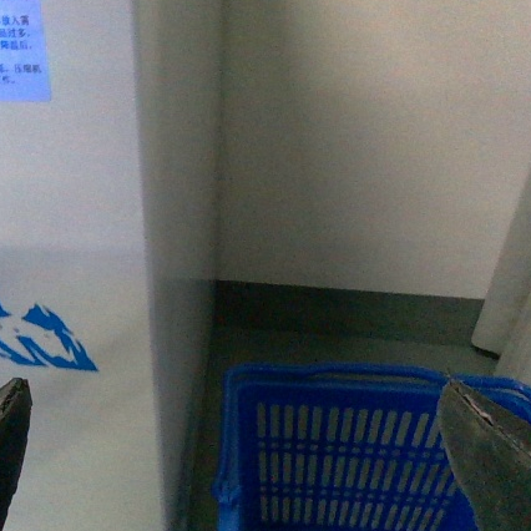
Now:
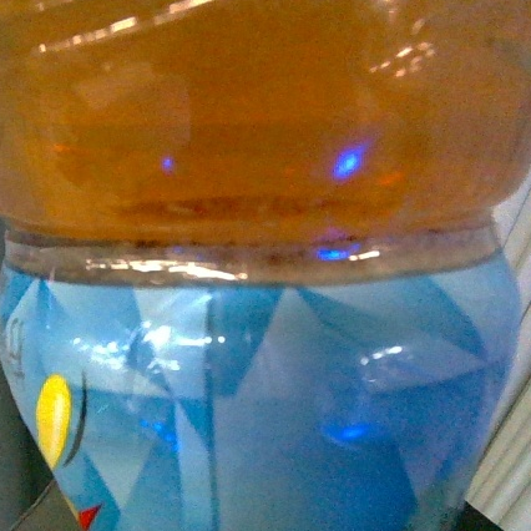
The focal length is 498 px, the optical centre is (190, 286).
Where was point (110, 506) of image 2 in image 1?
out of view
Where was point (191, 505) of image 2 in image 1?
out of view
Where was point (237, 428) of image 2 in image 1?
out of view
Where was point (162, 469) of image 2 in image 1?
out of view
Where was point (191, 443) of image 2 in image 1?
out of view
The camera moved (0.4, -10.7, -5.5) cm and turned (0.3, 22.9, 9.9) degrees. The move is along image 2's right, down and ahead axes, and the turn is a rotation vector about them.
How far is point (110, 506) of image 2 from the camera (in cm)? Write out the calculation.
Match in image 1: out of view, so can't triangulate
Estimated depth ≈ 6.9 cm
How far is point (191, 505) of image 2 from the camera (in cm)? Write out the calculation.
Match in image 1: out of view, so can't triangulate
Estimated depth ≈ 6.5 cm
